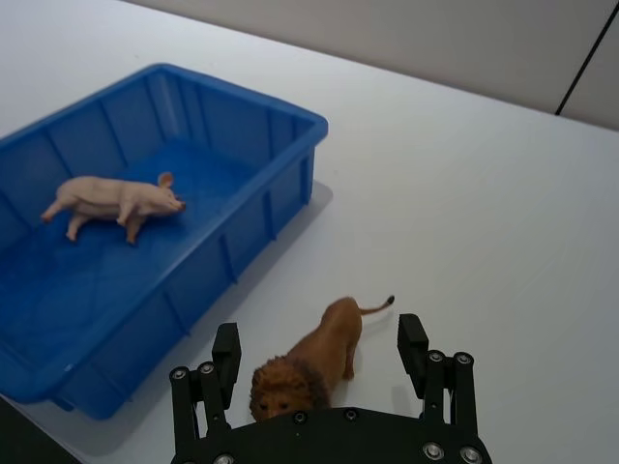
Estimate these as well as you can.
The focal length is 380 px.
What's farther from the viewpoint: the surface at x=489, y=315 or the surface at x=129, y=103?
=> surface at x=129, y=103
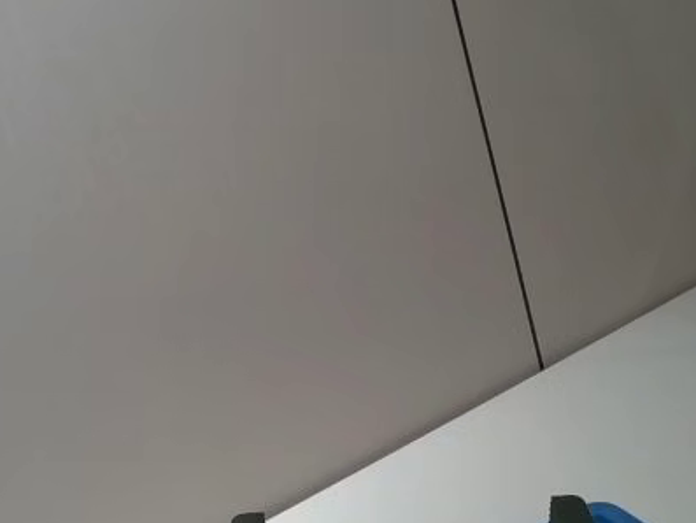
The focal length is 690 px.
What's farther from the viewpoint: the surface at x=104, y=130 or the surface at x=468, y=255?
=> surface at x=468, y=255
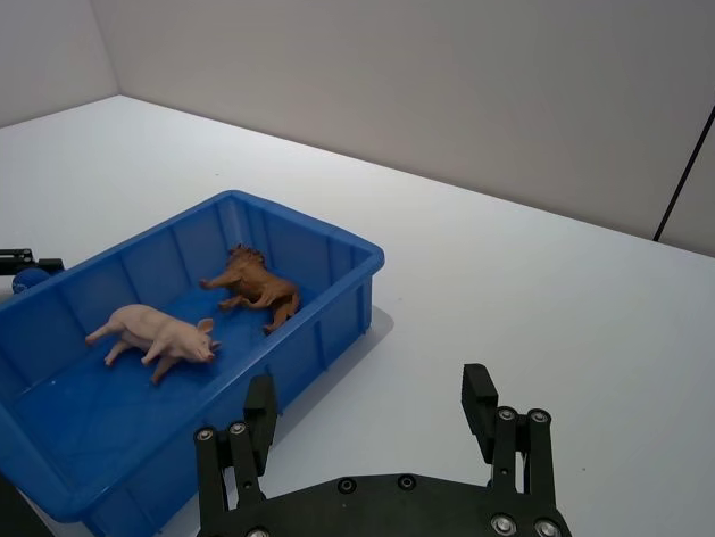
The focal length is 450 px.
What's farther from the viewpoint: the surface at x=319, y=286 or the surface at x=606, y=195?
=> surface at x=606, y=195
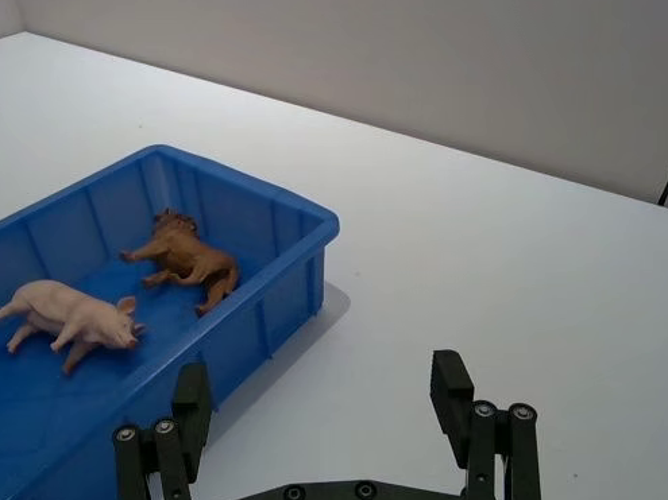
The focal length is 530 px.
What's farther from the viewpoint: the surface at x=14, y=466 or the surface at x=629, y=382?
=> surface at x=629, y=382
